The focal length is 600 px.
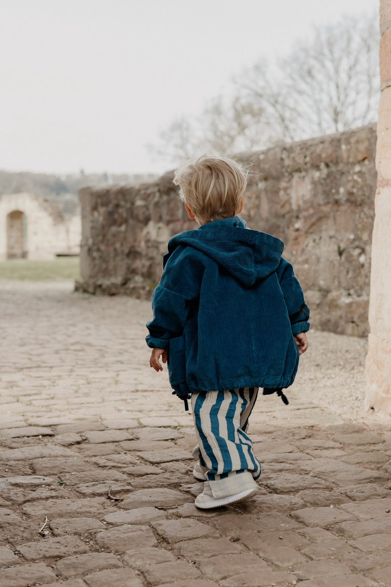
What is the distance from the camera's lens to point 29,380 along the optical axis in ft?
14.3

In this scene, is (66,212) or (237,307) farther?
(66,212)

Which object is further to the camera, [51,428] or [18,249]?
[18,249]

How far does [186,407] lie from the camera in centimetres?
228

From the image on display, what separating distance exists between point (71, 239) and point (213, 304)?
82.7ft

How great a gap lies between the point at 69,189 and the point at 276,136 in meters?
41.9

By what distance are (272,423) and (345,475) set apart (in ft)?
2.80

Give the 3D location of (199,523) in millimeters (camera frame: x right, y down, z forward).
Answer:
(14, 784, 2064)

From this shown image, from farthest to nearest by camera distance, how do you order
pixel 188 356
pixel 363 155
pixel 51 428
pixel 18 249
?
pixel 18 249 > pixel 363 155 > pixel 51 428 > pixel 188 356

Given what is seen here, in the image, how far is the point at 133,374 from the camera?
4.67m

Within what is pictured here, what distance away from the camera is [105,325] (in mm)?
7281

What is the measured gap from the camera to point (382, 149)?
329 centimetres

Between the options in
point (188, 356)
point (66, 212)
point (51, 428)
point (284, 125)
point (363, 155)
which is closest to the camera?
point (188, 356)

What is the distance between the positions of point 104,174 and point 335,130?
47.2m

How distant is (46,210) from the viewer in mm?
26594

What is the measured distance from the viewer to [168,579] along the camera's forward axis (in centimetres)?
168

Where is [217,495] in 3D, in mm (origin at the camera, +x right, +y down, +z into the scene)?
(78, 719, 2148)

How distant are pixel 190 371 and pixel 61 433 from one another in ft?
4.01

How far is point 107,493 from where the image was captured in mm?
2338

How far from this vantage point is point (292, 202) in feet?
21.7

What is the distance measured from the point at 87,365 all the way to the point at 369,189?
3099 millimetres

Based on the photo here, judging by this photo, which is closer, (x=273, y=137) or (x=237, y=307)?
(x=237, y=307)

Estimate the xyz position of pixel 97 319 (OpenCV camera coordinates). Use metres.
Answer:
(-1.25, 0.34, 7.72)
